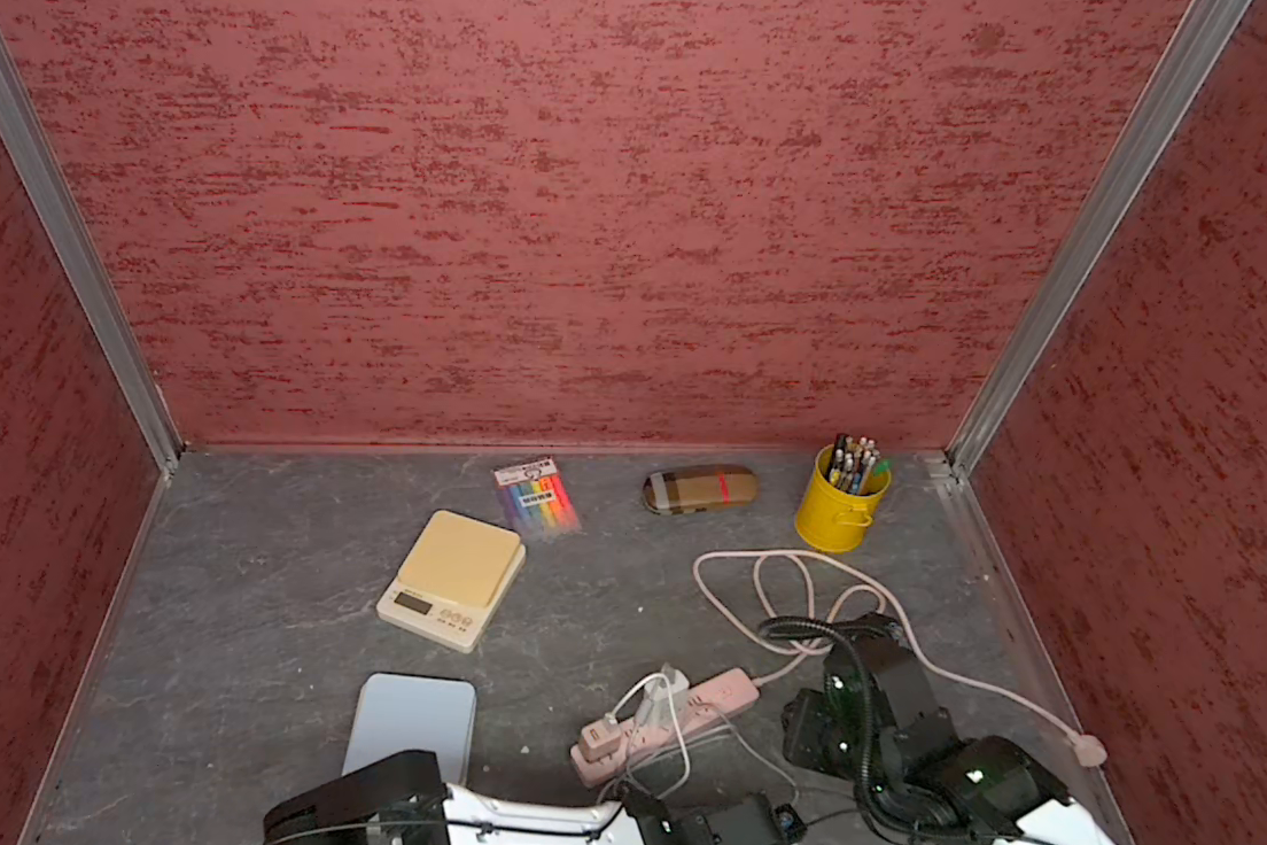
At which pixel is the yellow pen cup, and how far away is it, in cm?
(848, 475), 100.1 cm
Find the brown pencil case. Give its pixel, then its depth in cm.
(673, 489), 114.8 cm
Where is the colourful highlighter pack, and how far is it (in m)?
(536, 497), 1.157 m
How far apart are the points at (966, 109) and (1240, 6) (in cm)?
23.6
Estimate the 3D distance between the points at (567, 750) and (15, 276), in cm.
79.8
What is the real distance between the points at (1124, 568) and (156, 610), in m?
1.155
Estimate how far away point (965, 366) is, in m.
1.155
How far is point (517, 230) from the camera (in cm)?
98.5
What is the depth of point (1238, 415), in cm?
79.3
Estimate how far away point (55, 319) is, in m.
0.981
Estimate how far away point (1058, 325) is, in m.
1.060
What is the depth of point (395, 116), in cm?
87.9
